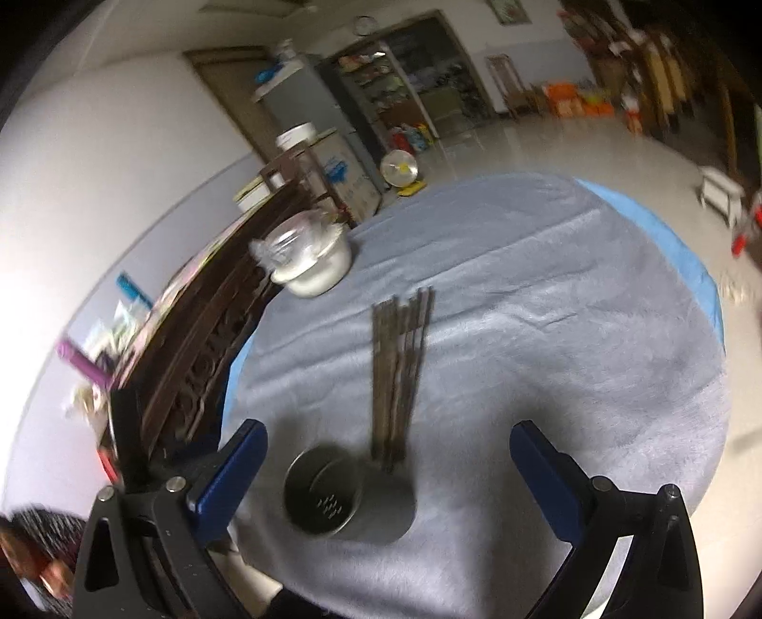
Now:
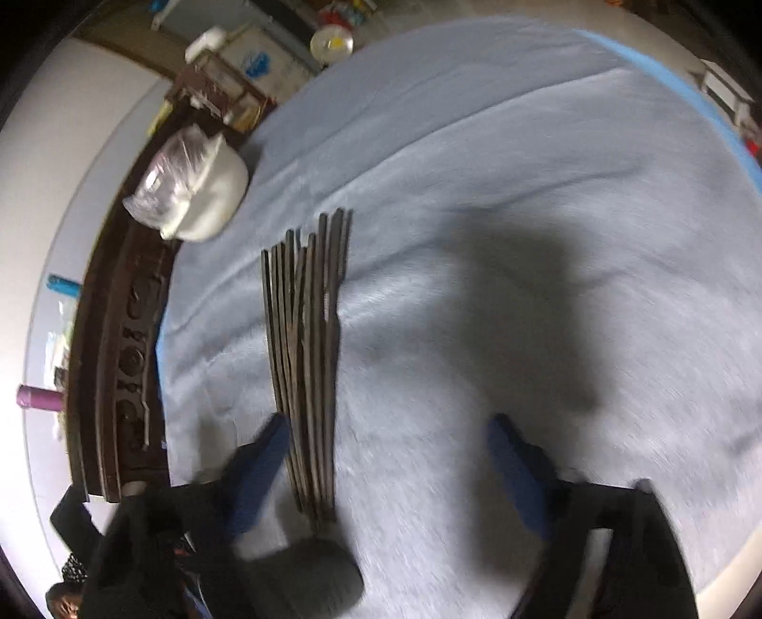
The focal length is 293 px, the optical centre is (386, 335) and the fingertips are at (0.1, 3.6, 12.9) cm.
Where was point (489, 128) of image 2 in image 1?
[516, 252]
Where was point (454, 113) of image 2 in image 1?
[499, 242]
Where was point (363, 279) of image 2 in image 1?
[442, 322]
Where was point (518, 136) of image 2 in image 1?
[530, 257]
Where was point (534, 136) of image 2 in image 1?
[538, 256]
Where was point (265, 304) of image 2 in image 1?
[373, 334]
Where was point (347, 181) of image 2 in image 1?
[433, 274]
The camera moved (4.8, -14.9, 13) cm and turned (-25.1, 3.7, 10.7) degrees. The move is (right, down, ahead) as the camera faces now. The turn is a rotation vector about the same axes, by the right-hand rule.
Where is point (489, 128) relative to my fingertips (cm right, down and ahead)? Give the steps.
Same point in image 1: (516, 252)
Lens distortion: too large to triangulate
Depth ≈ 18.6 cm
Right of the camera ≈ 8.6 cm
Down from the camera ≈ -17.2 cm
From the fingertips = (right, down, depth) − fingertips = (8.6, -17.2, 18.6) − (0.1, 3.6, 12.9) = (8.5, -20.8, 5.7) cm
Between the fingers? no
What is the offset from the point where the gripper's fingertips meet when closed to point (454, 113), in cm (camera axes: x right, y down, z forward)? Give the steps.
Same point in image 1: (499, 242)
Lens distortion: too large to triangulate
Depth ≈ 20.8 cm
Right of the camera ≈ 6.3 cm
Down from the camera ≈ -20.6 cm
From the fingertips = (right, down, depth) − fingertips = (6.3, -20.6, 20.8) − (0.1, 3.6, 12.9) = (6.2, -24.2, 7.9) cm
Between the fingers? no
